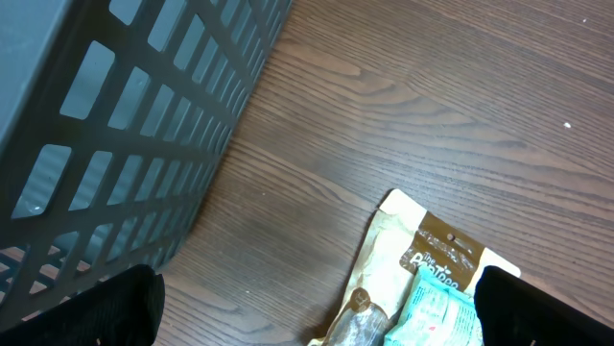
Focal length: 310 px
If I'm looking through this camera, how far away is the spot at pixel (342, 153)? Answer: 13.0 inches
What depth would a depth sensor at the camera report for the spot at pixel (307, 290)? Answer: 12.9 inches
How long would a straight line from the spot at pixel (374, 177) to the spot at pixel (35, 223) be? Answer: 10.7 inches
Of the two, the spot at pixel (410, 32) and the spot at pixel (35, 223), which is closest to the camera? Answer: The spot at pixel (35, 223)
